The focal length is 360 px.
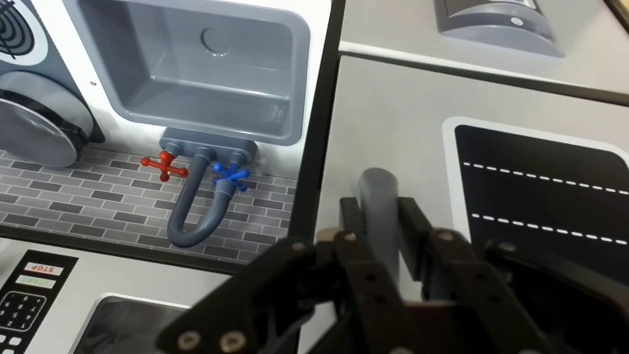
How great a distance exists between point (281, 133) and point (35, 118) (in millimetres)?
300

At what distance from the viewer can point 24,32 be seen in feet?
1.342

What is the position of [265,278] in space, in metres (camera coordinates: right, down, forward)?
(-0.014, 0.028, 0.103)

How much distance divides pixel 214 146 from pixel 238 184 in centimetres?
5.9

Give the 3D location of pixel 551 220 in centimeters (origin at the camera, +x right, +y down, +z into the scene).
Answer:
(13.7, 2.4, 20.8)

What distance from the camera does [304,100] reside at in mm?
426

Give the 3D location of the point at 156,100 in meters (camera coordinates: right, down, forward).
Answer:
(-0.217, -0.108, 0.496)

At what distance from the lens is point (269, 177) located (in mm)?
541

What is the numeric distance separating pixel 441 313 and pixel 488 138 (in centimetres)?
18.6

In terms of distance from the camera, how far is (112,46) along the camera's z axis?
1.433 ft

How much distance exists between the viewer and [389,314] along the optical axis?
82mm

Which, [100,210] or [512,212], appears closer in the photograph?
[512,212]

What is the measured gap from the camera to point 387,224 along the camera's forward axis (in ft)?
0.530

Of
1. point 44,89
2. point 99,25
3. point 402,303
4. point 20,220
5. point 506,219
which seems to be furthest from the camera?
point 20,220

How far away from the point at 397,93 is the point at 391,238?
144 millimetres

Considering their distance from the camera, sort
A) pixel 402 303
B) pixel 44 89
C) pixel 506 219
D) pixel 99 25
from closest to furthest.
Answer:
pixel 402 303
pixel 506 219
pixel 99 25
pixel 44 89

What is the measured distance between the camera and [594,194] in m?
0.223

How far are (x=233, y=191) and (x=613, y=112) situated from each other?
1.138ft

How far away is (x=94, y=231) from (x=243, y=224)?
196 mm

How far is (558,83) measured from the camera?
28.7 cm

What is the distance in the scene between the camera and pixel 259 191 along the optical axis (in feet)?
1.727

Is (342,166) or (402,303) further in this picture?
(342,166)

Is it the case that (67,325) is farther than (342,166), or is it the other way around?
(67,325)
